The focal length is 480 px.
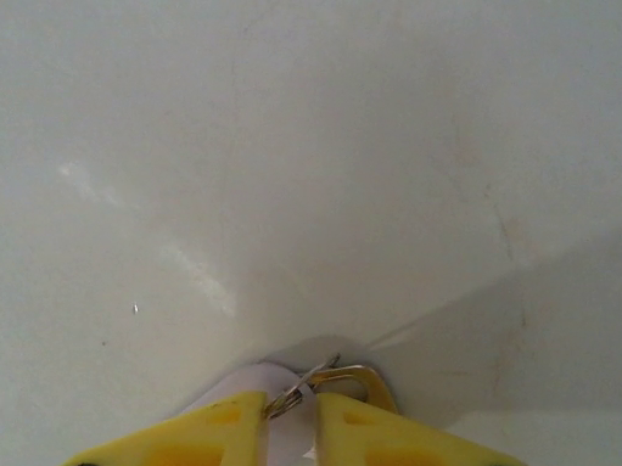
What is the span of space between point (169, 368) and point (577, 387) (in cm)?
7.9

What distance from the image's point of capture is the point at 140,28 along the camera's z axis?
0.279 ft

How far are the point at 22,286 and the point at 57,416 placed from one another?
3.3 cm

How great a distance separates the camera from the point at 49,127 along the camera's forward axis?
92 mm

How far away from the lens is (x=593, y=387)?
87mm

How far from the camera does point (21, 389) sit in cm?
10.9

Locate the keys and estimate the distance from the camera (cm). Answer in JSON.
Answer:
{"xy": [295, 391], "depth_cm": 9.3}

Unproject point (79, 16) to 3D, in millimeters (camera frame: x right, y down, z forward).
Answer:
(-43, -40, 86)

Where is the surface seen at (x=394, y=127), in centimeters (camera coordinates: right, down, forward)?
(1.4, -1.8, 8.2)

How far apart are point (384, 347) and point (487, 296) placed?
21 mm

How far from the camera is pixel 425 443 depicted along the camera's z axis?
0.072 m

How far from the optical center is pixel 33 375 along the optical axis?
0.351 feet

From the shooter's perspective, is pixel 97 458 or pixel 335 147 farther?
pixel 335 147

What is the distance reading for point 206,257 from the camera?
9.3cm

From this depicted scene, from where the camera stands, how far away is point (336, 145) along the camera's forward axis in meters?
0.084

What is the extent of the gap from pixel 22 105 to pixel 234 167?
0.149 ft

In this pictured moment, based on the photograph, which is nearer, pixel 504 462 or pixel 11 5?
pixel 504 462
